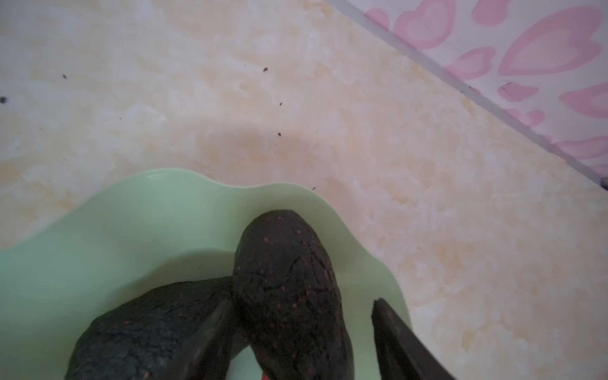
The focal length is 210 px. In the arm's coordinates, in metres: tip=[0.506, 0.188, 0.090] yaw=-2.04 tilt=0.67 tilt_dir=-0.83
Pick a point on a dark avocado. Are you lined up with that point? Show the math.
Dark avocado: pixel (288, 301)
Spot straight below the gripper: (299, 311)
Offset right in the picture ~ -0.006 m
Offset up in the picture ~ 0.006 m
Picture right, in the arm's axes = (cos(yaw), sin(yaw)) = (cos(-2.04), sin(-2.04)) = (-0.452, -0.892)
Picture up, in the arm's axes = (-sin(yaw), cos(yaw)) = (0.892, -0.452)
Move = offset right * picture right + offset up * picture up = -0.006 * (-0.452, -0.892) + 0.006 * (0.892, -0.452) = (0.008, 0.003) m
New position = tip + move = (0.506, 0.188) + (0.008, 0.003) = (0.514, 0.191) m
Length of the move = sqrt(0.008**2 + 0.003**2) = 0.009 m
Lined up (within 0.02 m)? 0.009 < 0.02, so yes
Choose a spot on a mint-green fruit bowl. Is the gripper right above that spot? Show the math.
Mint-green fruit bowl: pixel (155, 232)
Spot straight below the gripper: (299, 311)
Offset right in the picture ~ -0.068 m
Offset up in the picture ~ 0.032 m
Picture right, in the arm's axes = (cos(yaw), sin(yaw)) = (cos(-2.04), sin(-2.04)) = (-0.452, -0.892)
Picture up, in the arm's axes = (-sin(yaw), cos(yaw)) = (0.892, -0.452)
Move = offset right * picture right + offset up * picture up = -0.068 * (-0.452, -0.892) + 0.032 * (0.892, -0.452) = (0.059, 0.046) m
New position = tip + move = (0.506, 0.188) + (0.059, 0.046) = (0.565, 0.234) m
Length of the move = sqrt(0.059**2 + 0.046**2) = 0.075 m
Lined up (within 0.02 m)? 0.075 >= 0.02, so no
